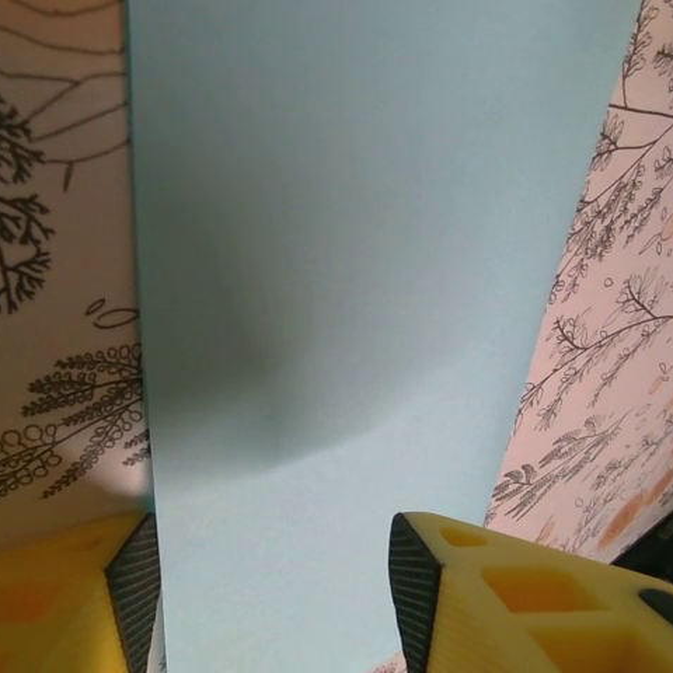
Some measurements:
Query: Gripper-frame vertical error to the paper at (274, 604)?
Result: 42 mm down
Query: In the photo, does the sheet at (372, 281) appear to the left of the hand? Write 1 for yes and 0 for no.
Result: 0
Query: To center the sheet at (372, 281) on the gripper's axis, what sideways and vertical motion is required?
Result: 17 mm right and 39 mm up
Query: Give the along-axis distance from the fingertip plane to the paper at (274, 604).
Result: 19 mm
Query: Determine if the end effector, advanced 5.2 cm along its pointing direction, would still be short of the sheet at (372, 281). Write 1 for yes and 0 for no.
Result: 0
